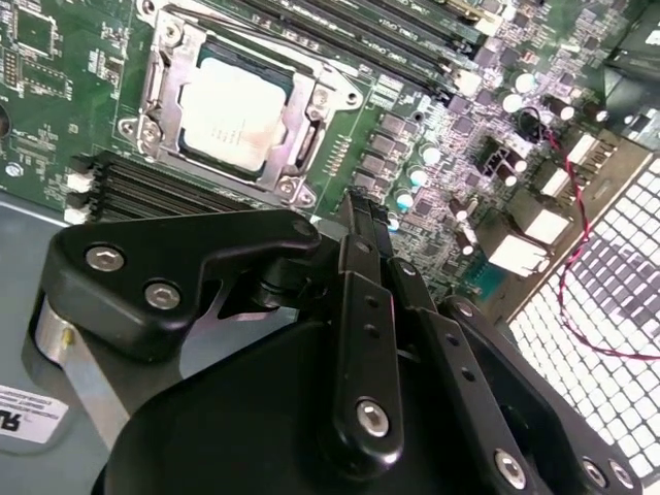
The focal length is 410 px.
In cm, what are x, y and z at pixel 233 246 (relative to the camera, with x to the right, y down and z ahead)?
(-2.1, 0.0, 9.2)

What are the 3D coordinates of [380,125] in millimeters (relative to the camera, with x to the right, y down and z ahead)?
(24, -55, 189)

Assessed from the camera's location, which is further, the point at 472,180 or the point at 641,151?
the point at 472,180

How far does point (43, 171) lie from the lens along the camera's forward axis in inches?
8.34

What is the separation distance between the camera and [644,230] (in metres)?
0.15

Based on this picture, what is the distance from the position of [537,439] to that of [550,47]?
16.2 centimetres

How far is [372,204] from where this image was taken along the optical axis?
15.8 centimetres

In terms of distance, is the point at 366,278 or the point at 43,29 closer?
the point at 366,278

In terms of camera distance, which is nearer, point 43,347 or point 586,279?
point 43,347

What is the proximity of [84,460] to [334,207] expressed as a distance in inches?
5.91

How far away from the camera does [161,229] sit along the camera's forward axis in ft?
0.28

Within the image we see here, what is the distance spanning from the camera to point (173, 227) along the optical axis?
0.289 ft

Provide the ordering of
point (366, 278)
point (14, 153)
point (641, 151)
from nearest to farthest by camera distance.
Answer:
1. point (366, 278)
2. point (641, 151)
3. point (14, 153)

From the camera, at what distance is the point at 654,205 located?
0.15m

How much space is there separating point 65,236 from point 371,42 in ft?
0.48

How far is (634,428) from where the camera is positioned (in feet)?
0.44

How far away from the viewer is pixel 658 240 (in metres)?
0.15

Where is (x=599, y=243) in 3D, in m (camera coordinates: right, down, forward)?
(0.115, -0.001, 0.172)

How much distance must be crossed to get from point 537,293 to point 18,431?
0.22 m

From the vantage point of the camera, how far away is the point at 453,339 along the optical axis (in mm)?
94

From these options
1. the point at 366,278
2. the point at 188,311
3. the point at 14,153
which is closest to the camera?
the point at 188,311

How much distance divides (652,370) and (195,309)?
0.15 meters

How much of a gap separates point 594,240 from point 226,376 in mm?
172
